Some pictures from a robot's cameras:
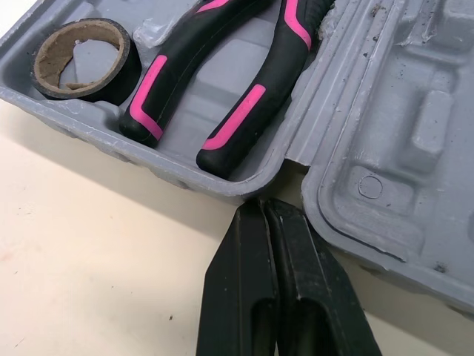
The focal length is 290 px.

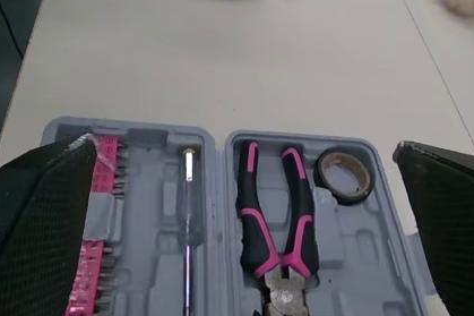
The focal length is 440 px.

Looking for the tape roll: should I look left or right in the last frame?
right
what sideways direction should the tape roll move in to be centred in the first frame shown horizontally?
right
